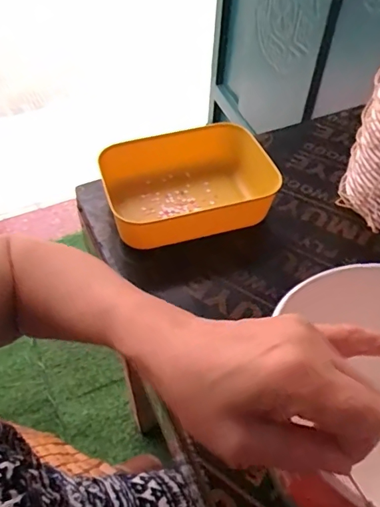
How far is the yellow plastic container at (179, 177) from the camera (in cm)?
54.2
